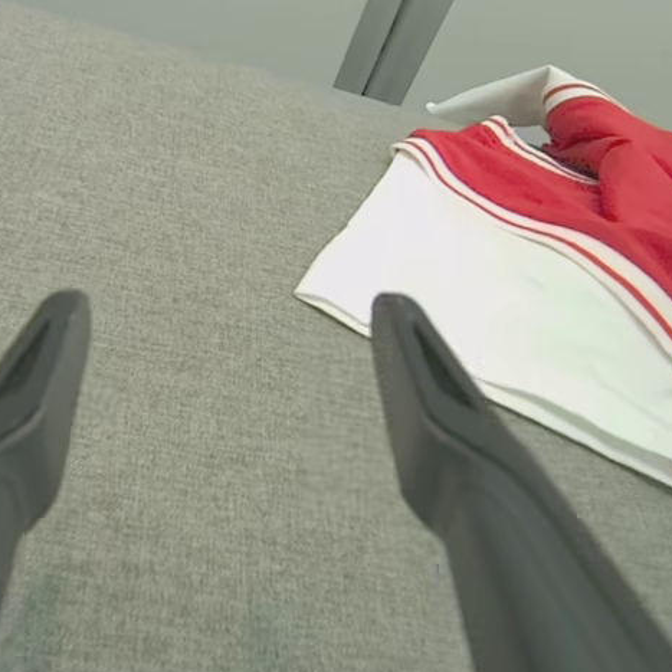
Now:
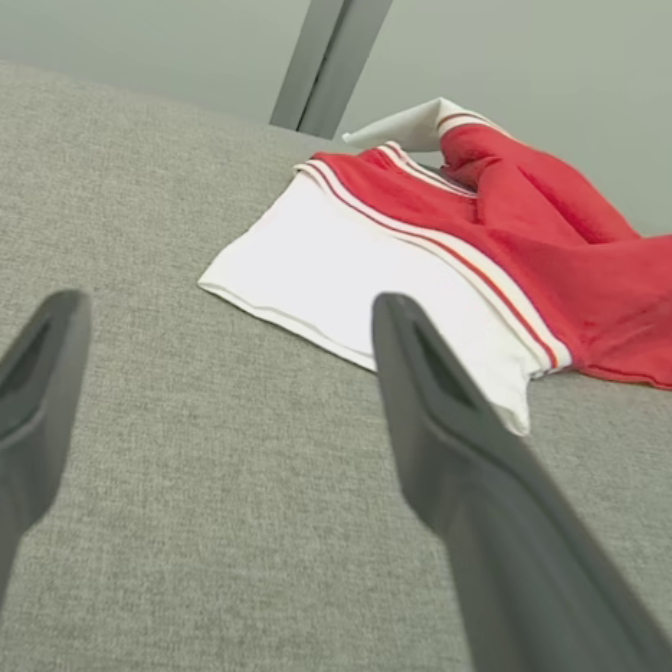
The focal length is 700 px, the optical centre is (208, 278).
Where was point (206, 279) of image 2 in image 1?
[304, 288]
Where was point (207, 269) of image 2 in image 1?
[305, 275]
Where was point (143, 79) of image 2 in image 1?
[198, 38]
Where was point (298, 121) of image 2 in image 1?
[364, 87]
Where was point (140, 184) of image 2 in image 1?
[218, 166]
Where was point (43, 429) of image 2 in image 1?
on the gripper
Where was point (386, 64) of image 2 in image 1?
[465, 24]
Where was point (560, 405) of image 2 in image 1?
out of view
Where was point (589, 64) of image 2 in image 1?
out of view
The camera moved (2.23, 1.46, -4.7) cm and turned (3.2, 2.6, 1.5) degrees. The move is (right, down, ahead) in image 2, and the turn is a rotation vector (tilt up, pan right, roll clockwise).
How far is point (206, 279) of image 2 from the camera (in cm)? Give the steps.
Same point in image 1: (304, 288)
Lens distortion: small
With the camera's turn undone = (304, 288) rotated by (-3.2, -2.6, -1.5) degrees = (273, 325)
Disparity in x = 273 - 206 = 67 px
Pixels from centre = 273 - 208 = 65 px
Depth = (focal length * move right - pixels from centre * move ahead) / disparity = (700 * 2.23 - 65 * (-4.7)) / 67 = (1561 - (-305.5)) / 67 = 1866.5 / 67 = 27.9 cm
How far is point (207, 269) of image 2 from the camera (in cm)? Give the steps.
Same point in image 1: (305, 275)
Lens distortion: small
With the camera's turn undone = (305, 275) rotated by (-3.2, -2.6, -1.5) degrees = (273, 312)
Disparity in x = 273 - 207 = 66 px
Pixels from centre = 273 - 208 = 65 px
Depth = (focal length * move right - pixels from centre * move ahead) / disparity = (700 * 2.23 - 65 * (-4.7)) / 66 = (1561 - (-305.5)) / 66 = 1866.5 / 66 = 28.3 cm
